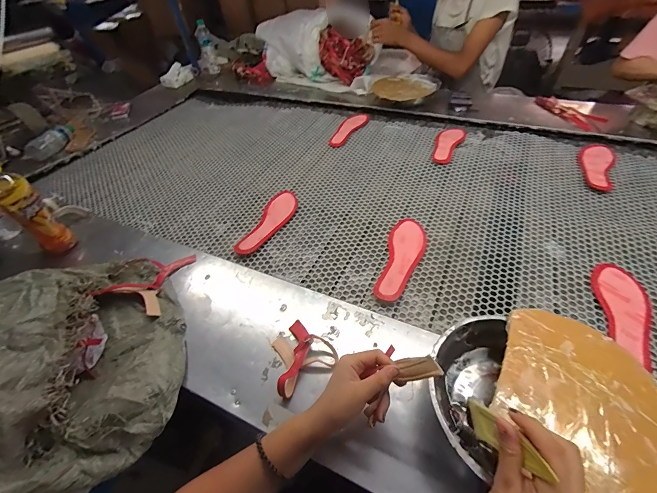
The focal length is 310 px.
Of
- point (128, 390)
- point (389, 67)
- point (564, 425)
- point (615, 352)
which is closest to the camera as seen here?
point (564, 425)

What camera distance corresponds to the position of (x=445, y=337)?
0.441 meters

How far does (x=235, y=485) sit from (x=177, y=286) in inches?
14.77

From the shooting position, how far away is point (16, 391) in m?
0.387

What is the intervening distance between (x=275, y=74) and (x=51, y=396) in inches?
56.44

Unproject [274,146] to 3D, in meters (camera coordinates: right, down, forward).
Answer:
(-0.184, -0.341, 1.043)

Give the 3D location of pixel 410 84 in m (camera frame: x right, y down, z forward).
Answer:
(0.298, -0.589, 1.117)

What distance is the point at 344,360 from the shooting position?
15.40 inches

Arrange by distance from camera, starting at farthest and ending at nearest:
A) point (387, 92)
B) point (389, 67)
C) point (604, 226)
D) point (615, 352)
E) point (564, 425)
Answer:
point (389, 67) → point (387, 92) → point (604, 226) → point (615, 352) → point (564, 425)

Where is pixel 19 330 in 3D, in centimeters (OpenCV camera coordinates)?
(-44.4, 12.0, 44.1)

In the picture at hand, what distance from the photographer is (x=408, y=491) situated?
0.372 metres

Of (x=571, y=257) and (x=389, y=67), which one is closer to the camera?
(x=571, y=257)

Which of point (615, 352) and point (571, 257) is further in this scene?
point (571, 257)

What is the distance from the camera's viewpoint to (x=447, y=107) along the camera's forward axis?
1.102 metres

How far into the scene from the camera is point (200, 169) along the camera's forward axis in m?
0.990

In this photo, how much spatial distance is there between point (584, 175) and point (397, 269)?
1.957 ft

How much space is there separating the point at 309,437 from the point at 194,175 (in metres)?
0.857

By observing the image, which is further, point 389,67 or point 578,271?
point 389,67

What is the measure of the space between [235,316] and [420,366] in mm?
340

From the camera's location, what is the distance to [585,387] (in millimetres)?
370

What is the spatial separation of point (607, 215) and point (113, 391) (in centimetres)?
104.1

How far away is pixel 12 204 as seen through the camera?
0.597m

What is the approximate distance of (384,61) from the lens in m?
1.531
